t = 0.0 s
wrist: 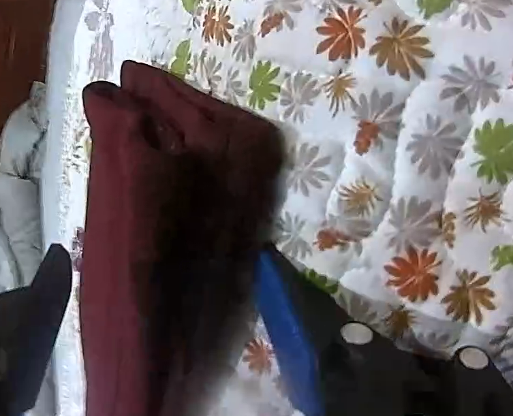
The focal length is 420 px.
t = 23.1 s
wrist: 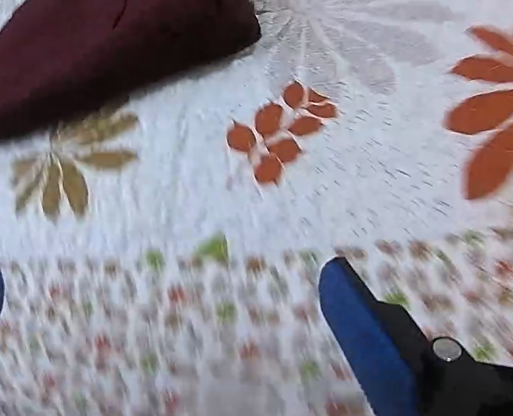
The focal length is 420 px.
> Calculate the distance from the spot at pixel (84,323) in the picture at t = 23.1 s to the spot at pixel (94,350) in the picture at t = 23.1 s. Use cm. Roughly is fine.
2 centimetres.
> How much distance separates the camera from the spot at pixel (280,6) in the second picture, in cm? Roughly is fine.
31 centimetres.
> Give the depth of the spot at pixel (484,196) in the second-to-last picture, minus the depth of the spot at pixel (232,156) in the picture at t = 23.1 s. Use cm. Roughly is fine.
-19 centimetres.
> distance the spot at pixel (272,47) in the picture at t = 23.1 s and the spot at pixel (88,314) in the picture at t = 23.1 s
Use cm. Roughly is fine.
23 centimetres.
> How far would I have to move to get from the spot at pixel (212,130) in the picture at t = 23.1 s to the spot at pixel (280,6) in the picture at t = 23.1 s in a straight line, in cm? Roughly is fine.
12 centimetres.
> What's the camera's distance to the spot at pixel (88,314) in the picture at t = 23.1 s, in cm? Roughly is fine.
24 centimetres.
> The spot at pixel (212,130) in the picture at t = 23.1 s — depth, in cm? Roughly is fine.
28 centimetres.
